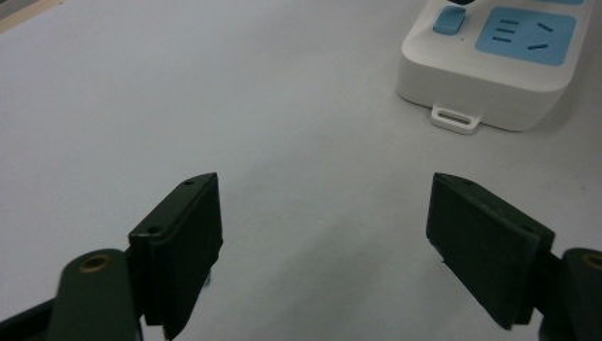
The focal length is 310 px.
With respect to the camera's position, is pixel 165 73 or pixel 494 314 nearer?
pixel 494 314

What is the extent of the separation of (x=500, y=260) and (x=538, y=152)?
10.0 cm

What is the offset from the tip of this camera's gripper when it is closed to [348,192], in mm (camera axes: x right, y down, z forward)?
(13, 3, 34)

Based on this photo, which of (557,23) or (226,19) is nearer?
(557,23)

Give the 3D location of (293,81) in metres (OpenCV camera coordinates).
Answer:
(-0.005, -0.056, 0.193)

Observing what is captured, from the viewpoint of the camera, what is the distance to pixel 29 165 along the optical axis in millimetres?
194

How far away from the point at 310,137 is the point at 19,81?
0.251m

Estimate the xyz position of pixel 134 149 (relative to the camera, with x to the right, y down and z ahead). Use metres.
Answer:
(-0.101, -0.013, 0.186)

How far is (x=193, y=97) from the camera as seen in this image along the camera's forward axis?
0.661ft

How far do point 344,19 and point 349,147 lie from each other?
0.109 m

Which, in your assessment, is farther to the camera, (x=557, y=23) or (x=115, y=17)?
(x=115, y=17)

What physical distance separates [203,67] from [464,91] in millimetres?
166

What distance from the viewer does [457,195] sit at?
0.081 metres

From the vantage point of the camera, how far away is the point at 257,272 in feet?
0.446

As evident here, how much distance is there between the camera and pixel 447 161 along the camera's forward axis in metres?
0.146

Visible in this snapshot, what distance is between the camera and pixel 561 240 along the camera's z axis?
0.392 feet

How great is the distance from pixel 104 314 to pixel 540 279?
0.083 m

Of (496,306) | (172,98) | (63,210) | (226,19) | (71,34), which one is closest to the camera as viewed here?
(496,306)

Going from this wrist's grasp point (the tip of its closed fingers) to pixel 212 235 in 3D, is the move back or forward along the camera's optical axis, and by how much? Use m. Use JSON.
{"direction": "back", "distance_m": 0.025}

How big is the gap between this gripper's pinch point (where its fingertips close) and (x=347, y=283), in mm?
42

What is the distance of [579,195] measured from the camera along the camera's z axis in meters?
0.127

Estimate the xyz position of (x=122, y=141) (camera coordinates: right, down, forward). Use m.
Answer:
(-0.112, -0.018, 0.192)

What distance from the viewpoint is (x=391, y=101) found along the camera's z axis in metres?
0.171

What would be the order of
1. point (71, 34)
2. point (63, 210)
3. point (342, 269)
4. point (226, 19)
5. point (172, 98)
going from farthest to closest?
point (71, 34), point (226, 19), point (172, 98), point (63, 210), point (342, 269)

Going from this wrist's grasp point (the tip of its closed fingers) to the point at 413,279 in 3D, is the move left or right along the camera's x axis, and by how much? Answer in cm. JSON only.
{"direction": "right", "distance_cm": 3.5}

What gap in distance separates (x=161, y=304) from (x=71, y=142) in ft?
0.604

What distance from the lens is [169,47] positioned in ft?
0.772
